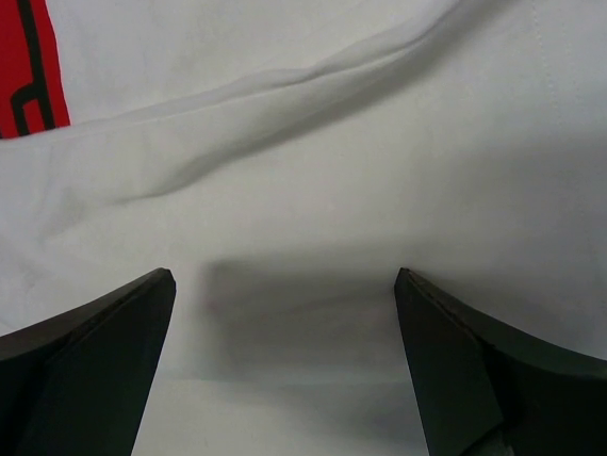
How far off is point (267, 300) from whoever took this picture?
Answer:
About 16.7 centimetres
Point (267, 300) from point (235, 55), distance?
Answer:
About 9.3 centimetres
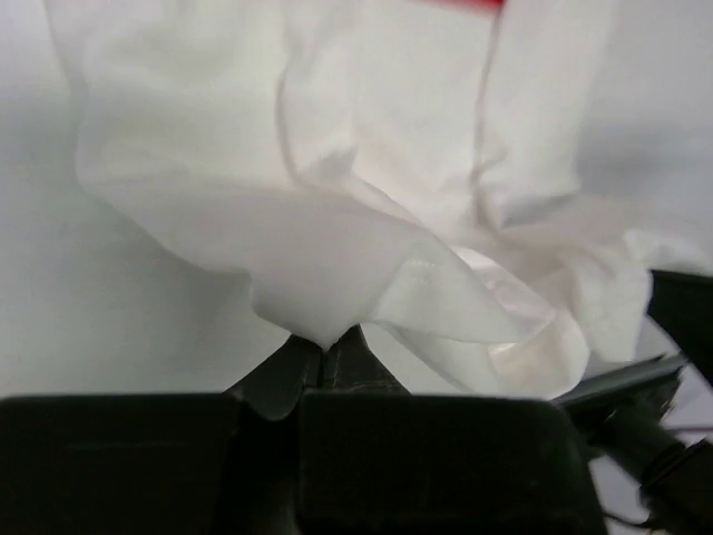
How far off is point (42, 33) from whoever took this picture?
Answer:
About 15.1 centimetres
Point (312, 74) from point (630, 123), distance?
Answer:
About 21.7 centimetres
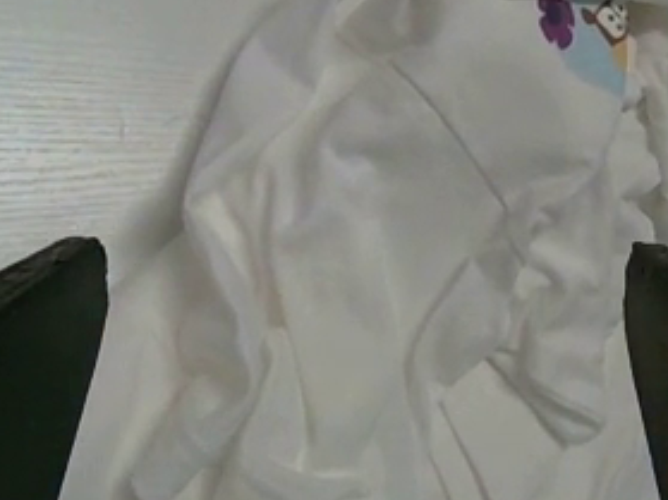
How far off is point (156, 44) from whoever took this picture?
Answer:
About 34.8 centimetres
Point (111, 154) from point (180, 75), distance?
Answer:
About 4.1 centimetres
